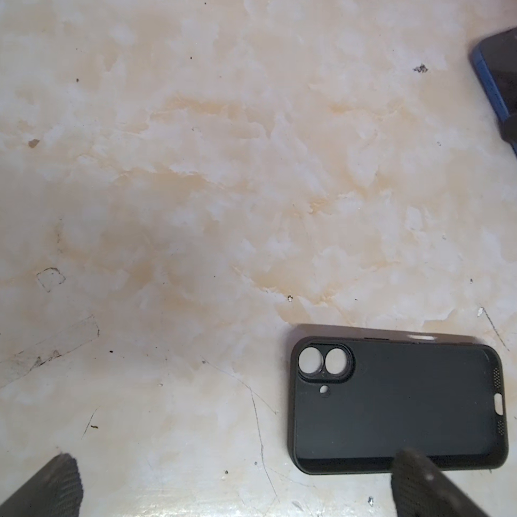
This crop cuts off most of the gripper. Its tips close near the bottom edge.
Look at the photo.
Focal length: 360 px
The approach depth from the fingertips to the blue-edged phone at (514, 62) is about 10.3 inches.
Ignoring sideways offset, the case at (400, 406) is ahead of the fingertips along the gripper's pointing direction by 4.2 inches.
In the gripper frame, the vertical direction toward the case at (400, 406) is down.
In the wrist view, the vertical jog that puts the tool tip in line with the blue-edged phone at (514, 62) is 4.0 inches up.
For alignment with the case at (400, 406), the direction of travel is right.
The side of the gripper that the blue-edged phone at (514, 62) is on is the right.
